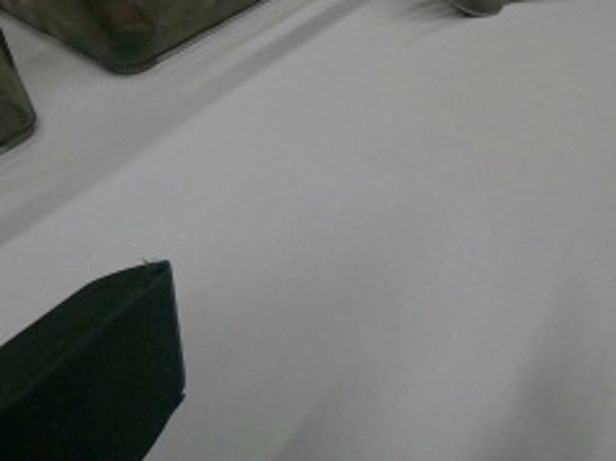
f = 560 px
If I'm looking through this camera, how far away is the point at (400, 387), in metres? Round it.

0.14

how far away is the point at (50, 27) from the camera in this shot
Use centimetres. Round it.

23

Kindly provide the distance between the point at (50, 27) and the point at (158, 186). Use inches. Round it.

4

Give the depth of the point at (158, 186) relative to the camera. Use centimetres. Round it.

18

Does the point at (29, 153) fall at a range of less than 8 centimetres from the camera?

Nope

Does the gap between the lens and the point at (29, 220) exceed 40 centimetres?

Nope

